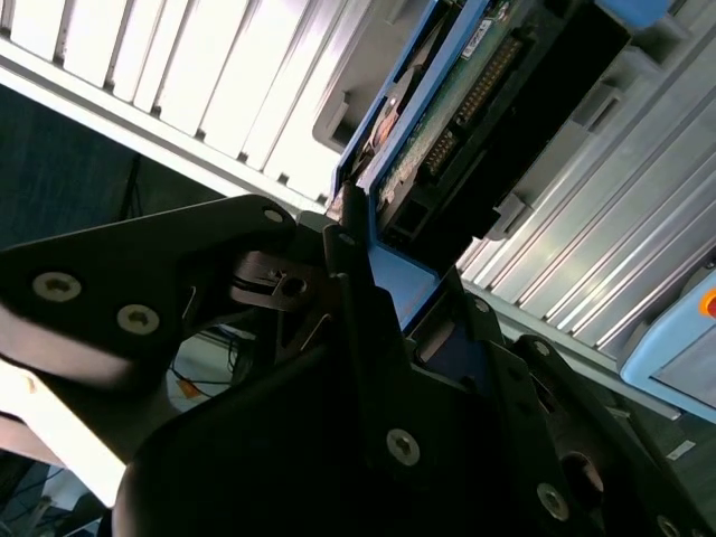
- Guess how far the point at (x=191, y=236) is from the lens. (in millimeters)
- 94 mm
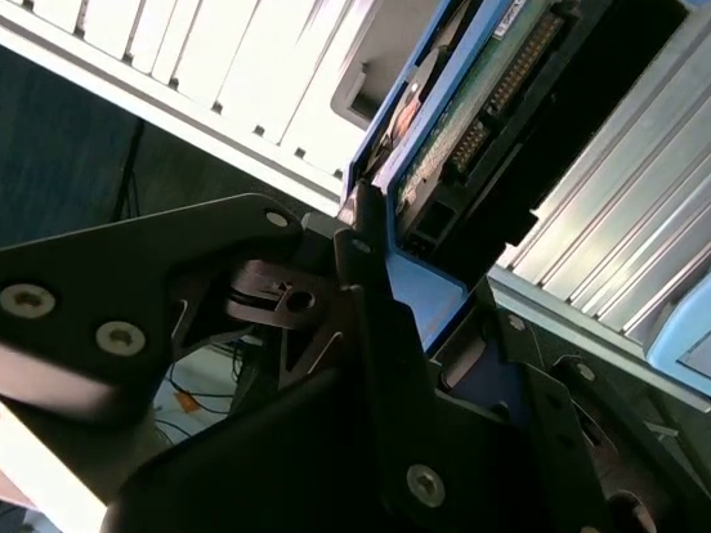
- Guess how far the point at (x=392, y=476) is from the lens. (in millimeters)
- 65 mm
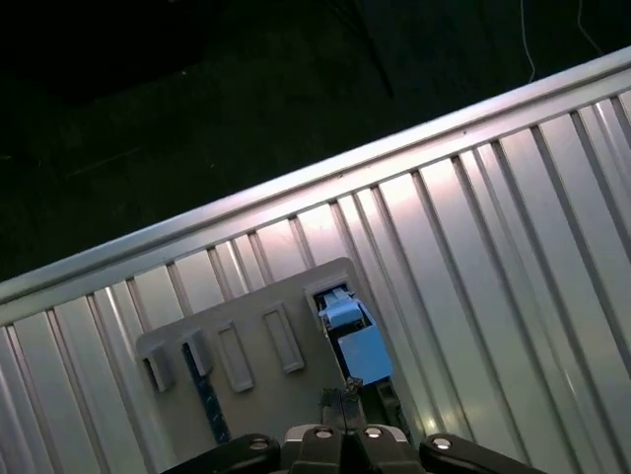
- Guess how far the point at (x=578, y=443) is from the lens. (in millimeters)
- 346 mm
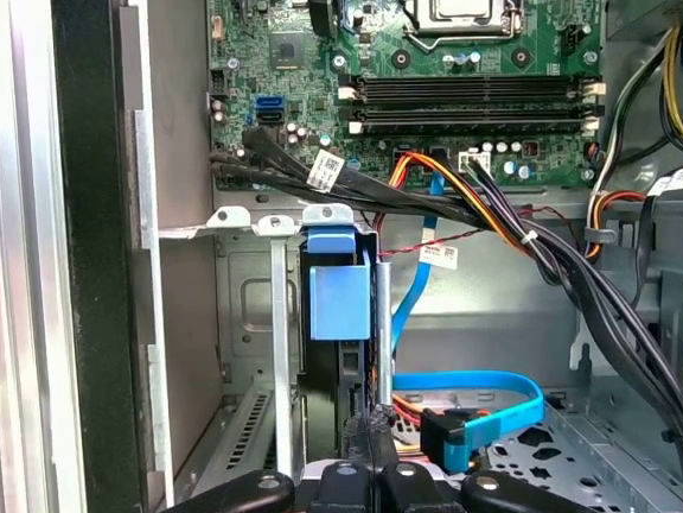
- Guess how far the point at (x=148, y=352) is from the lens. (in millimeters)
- 156 mm
